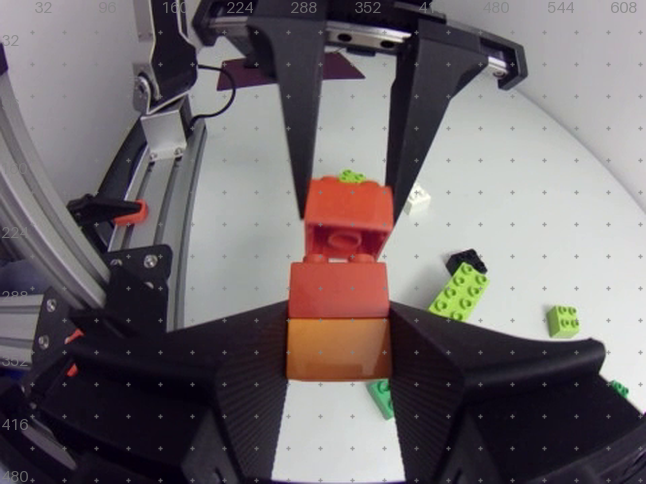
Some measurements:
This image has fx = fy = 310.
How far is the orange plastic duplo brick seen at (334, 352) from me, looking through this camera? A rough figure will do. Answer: 92 millimeters.
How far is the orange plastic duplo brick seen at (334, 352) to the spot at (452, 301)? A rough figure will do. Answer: 169 millimeters.
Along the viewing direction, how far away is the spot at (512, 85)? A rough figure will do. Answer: 119 millimeters.
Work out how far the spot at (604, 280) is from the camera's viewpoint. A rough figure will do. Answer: 289 millimeters.
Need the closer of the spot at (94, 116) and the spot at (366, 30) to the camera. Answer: The spot at (366, 30).
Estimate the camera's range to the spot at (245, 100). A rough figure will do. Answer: 554 millimeters.
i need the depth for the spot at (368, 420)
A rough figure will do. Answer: 211 millimeters.
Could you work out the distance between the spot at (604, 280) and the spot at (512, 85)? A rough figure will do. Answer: 367 millimeters.
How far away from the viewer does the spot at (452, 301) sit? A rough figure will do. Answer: 227 millimeters.
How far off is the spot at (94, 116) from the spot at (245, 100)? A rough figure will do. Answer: 1518 millimeters.
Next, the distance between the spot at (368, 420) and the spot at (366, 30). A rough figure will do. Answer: 255 millimeters.
